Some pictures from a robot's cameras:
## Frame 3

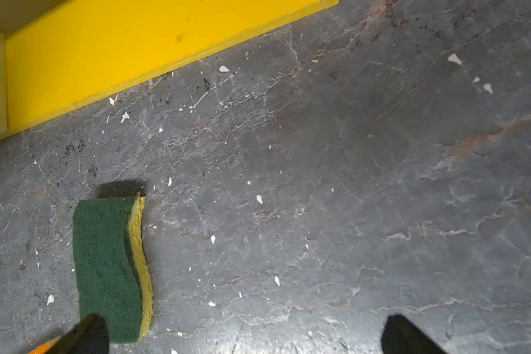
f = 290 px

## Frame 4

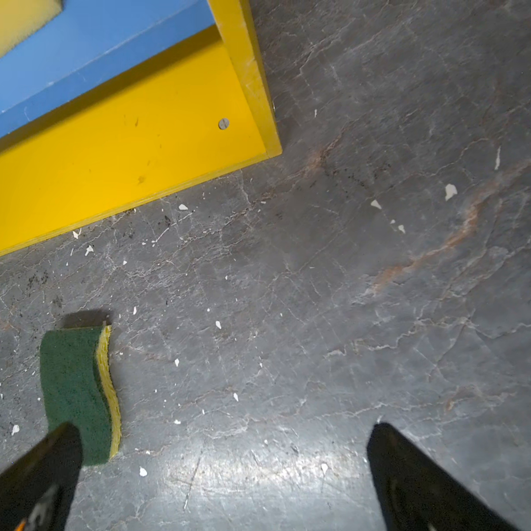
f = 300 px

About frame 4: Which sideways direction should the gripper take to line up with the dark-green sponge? left
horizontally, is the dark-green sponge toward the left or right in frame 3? left
